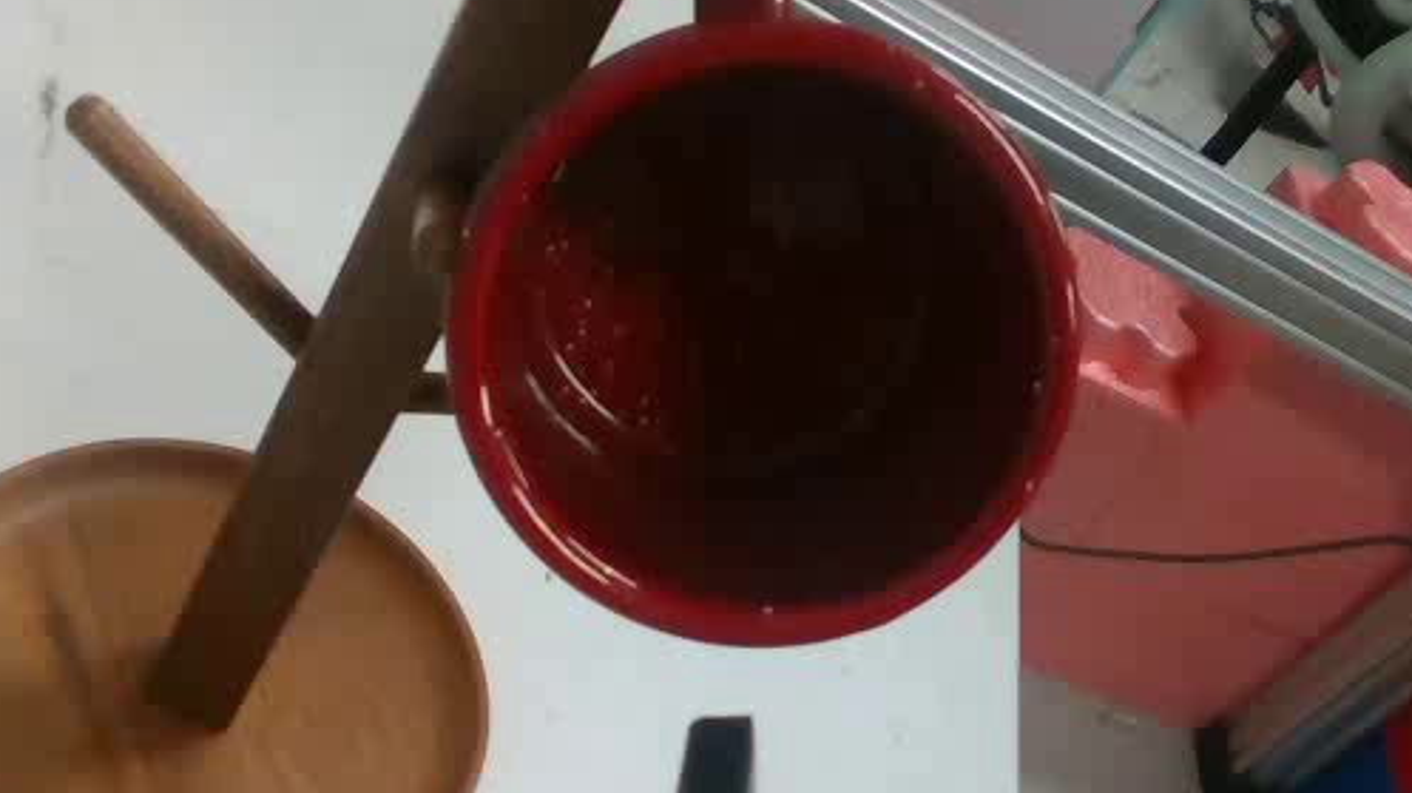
At what distance from the camera does the red mug near x=762, y=291 appear?
1. 35 cm
2. 119 cm
3. 65 cm
=> 1.
How wide should I open the fingers to get around the red mug near x=762, y=291?
1. 5 cm
2. 10 cm
3. 7 cm
=> 2.
